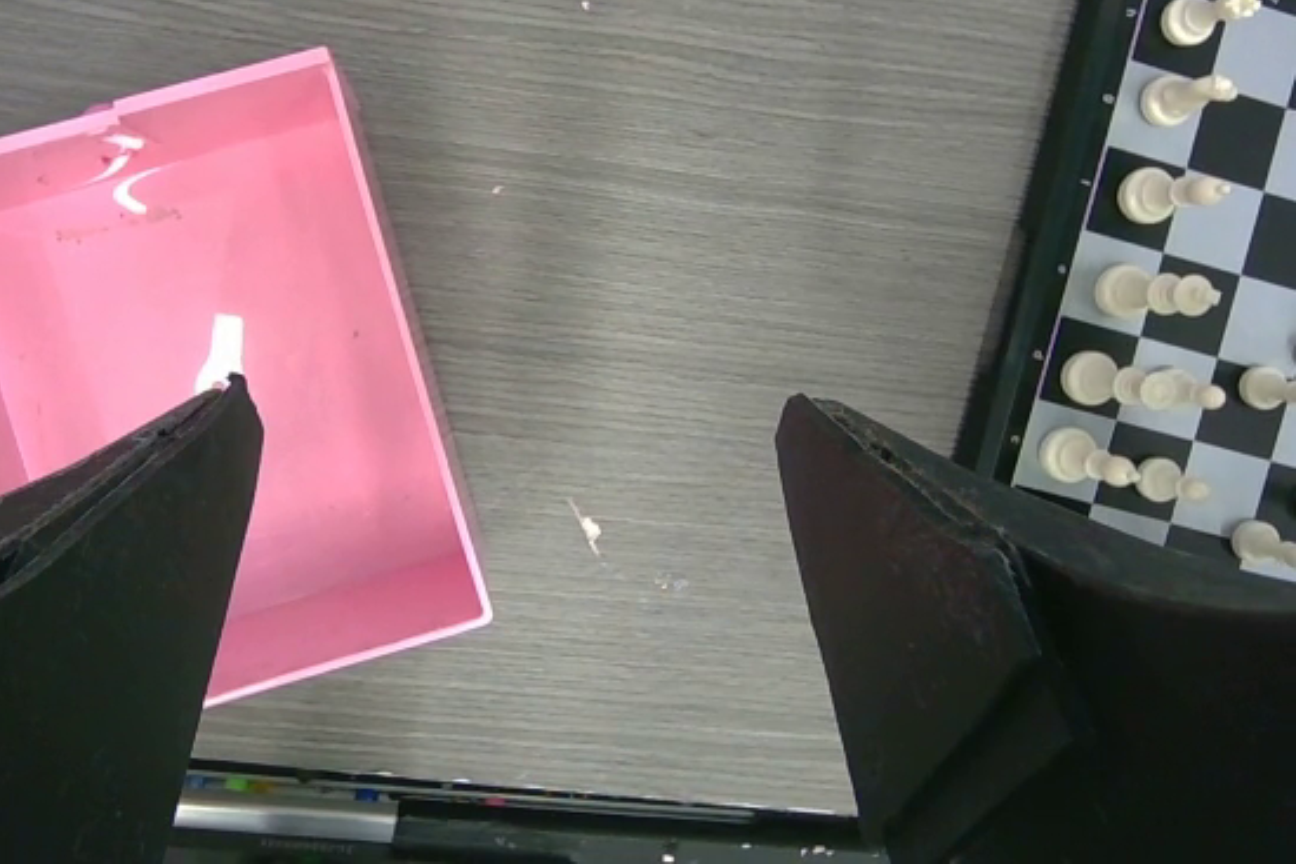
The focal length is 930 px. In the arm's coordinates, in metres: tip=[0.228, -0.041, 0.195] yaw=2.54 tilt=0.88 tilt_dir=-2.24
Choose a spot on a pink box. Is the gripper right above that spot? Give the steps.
Pink box: at (24, 300)
Going straight down, the gripper lands at: (487, 354)
Offset right in the image ≈ -0.159 m
Offset up in the image ≈ 0.020 m
Image right, in the arm's axes = (cos(yaw), sin(yaw)) = (cos(2.54), sin(2.54)) = (-0.824, 0.566)
Image up, in the arm's axes = (-sin(yaw), cos(yaw)) = (-0.566, -0.824)
Move = offset right * image right + offset up * image up = -0.159 * (-0.824, 0.566) + 0.020 * (-0.566, -0.824) = (0.120, -0.106) m
New position = tip + move = (0.228, -0.041) + (0.120, -0.106) = (0.348, -0.147) m
Distance to move = sqrt(0.120^2 + (-0.106)^2) = 0.160 m
Lined up (within 0.02 m)? 0.160 >= 0.02, so no
